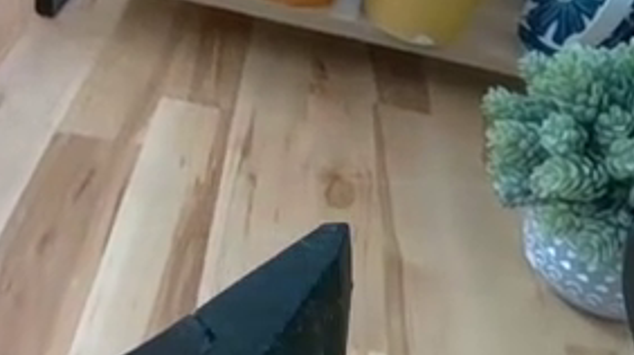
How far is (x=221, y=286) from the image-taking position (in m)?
0.352

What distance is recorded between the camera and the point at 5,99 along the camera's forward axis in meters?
0.422

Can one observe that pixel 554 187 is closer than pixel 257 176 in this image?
Yes

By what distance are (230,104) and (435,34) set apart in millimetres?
148

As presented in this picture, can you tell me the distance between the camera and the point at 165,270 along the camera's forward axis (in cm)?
35.2

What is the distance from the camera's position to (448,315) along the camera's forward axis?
366 mm

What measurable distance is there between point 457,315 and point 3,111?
0.864 feet

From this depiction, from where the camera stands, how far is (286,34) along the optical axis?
553 millimetres

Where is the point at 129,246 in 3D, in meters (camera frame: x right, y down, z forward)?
(-0.086, 0.031, 0.360)

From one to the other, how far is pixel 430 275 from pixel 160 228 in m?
0.139

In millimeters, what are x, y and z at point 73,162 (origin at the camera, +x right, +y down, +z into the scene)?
(-123, -8, 396)

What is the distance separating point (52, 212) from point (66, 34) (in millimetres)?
163

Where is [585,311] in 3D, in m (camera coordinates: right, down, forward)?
(0.148, 0.074, 0.388)

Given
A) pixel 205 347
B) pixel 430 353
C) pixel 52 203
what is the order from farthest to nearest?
pixel 52 203
pixel 430 353
pixel 205 347

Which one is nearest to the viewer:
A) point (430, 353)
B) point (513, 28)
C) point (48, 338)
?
point (48, 338)

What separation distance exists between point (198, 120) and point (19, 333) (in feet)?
0.561

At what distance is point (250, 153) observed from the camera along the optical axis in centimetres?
43.2

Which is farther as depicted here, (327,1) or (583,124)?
(327,1)

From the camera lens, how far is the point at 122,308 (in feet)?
1.091

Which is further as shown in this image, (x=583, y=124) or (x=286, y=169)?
(x=286, y=169)

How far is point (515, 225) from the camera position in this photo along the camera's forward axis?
0.435m

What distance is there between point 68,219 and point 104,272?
0.125 ft

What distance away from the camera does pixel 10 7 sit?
0.495 meters
